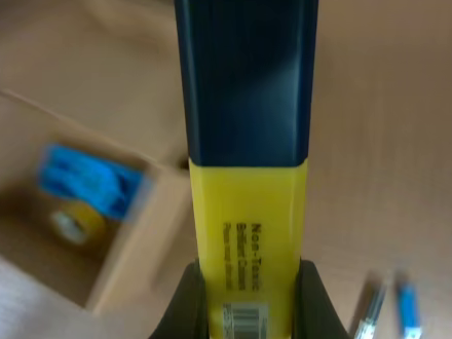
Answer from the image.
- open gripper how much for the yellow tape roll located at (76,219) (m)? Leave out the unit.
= 0.058
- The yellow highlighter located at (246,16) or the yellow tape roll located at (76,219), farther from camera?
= yellow tape roll
